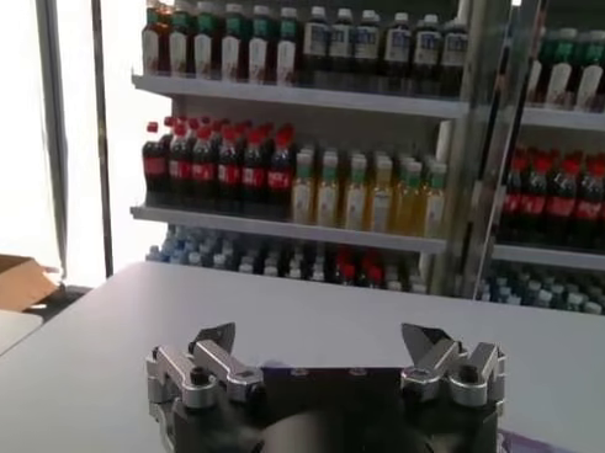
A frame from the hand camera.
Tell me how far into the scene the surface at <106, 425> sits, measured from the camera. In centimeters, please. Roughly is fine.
Around 32 centimeters

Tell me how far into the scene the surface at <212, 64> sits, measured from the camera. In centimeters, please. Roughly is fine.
Around 110 centimeters

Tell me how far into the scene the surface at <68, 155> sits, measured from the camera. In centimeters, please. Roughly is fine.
Around 186 centimeters

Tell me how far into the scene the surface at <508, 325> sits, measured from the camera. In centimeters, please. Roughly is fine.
Around 54 centimeters

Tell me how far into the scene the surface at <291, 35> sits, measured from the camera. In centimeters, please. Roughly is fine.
Around 106 centimeters

